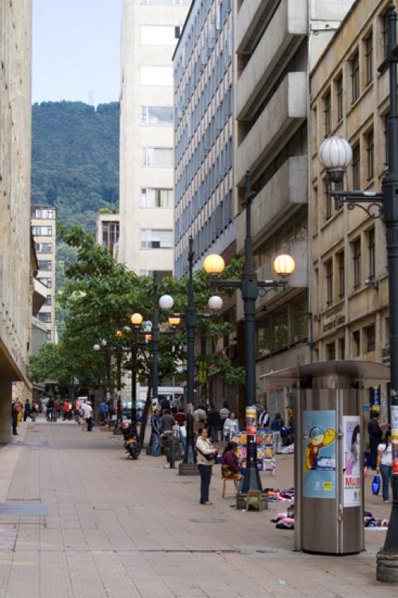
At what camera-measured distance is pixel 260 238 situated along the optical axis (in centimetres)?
5459

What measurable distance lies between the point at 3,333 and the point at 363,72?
15.1 metres

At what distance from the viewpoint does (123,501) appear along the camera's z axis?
75.3ft

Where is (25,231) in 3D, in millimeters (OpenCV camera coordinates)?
(-7837, -3057, 53062)

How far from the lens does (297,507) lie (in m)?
15.8

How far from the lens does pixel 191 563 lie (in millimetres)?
14570

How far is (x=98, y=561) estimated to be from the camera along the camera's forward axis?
14414mm

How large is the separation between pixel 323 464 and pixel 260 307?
38943 mm

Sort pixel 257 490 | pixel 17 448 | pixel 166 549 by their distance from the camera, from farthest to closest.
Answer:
pixel 17 448, pixel 257 490, pixel 166 549

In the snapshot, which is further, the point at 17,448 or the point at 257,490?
the point at 17,448

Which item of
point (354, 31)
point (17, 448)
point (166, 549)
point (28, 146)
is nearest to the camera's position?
point (166, 549)

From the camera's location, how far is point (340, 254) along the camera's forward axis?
4175cm

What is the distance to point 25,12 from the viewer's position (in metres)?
46.8

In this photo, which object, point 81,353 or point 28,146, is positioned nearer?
point 28,146

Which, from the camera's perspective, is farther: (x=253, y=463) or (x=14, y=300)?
(x=14, y=300)

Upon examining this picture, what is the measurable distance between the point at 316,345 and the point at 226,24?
25.7m

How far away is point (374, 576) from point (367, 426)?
21.2 m

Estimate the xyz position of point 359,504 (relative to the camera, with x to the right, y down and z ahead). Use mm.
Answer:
(2153, 2748, 15727)

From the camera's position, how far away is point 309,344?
1788 inches

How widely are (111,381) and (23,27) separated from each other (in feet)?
69.6

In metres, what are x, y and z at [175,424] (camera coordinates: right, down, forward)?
(-0.87, 4.56, 42.75)

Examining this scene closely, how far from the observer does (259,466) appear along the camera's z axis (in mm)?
31047

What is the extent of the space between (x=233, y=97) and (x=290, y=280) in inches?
702
